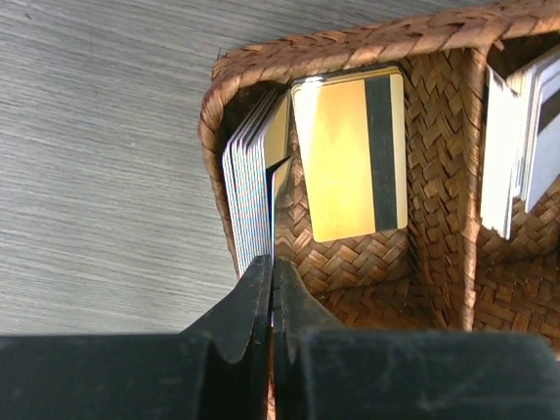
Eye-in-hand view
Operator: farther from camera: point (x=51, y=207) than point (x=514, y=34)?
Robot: Yes.
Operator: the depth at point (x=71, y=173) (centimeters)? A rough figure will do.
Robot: Approx. 22 cm.
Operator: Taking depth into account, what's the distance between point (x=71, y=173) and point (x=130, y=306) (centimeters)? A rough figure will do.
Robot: Approx. 9 cm.
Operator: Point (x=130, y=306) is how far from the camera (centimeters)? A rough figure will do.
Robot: Approx. 26 cm.
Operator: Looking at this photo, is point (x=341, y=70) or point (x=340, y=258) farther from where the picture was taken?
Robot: Point (x=340, y=258).
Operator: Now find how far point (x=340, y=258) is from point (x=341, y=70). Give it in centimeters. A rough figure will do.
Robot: Approx. 10 cm.
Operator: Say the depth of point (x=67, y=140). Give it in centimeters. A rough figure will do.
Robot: Approx. 22 cm.
